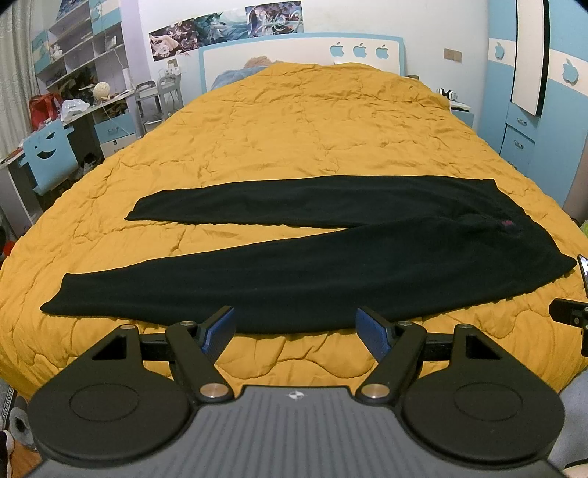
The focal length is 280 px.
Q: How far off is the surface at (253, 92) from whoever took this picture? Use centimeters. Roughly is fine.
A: Roughly 133 cm.
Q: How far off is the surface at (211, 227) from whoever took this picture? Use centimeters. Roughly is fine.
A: Roughly 46 cm.
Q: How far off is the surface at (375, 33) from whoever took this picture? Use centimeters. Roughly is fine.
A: Roughly 159 cm.
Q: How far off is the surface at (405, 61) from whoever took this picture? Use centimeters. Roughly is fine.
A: Roughly 172 cm.
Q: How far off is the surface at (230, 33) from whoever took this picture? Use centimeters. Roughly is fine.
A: Roughly 162 cm.
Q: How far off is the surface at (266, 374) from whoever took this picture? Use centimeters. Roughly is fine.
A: Roughly 25 cm.
